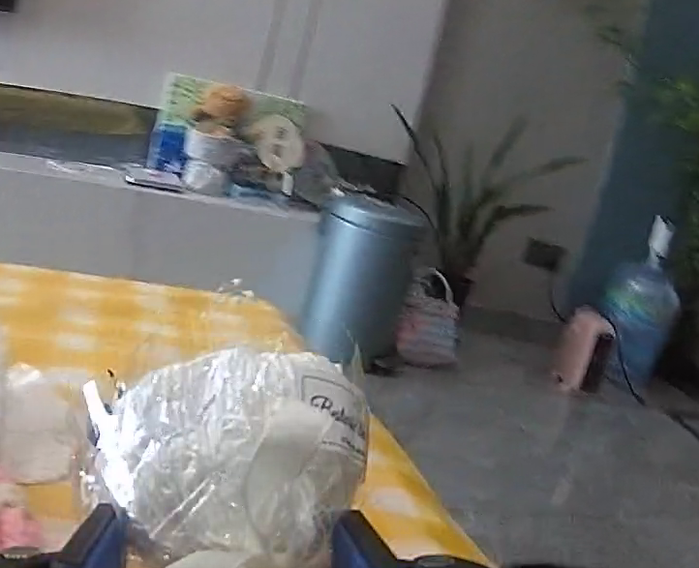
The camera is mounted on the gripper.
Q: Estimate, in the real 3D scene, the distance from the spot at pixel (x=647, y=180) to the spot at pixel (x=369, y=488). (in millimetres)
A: 2454
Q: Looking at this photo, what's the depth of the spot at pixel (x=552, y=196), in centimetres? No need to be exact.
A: 244
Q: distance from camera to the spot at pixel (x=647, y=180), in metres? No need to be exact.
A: 2.53
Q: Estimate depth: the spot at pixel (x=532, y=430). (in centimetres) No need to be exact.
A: 175
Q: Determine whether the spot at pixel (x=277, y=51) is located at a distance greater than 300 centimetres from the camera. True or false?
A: false
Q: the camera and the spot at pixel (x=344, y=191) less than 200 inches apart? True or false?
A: true
